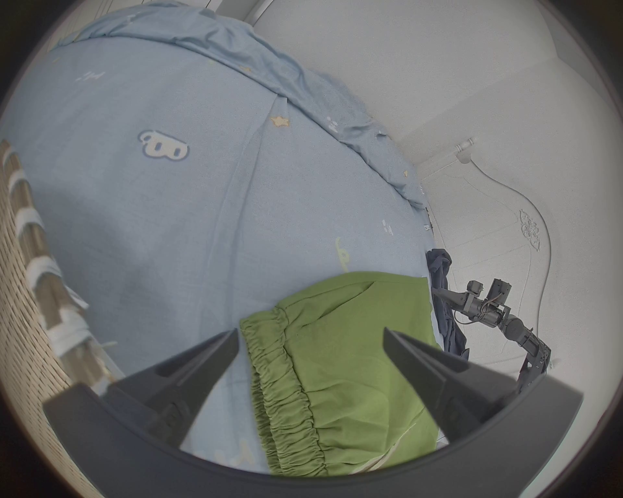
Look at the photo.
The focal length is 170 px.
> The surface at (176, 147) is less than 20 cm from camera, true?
yes
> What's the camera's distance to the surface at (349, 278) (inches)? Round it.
I'd say 7 in.
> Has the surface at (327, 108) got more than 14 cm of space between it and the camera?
yes
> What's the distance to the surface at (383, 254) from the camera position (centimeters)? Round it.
Roughly 29 cm from the viewpoint.
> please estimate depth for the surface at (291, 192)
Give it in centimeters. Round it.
Close to 19 cm.
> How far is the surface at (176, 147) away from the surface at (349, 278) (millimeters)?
I'd say 224 mm.
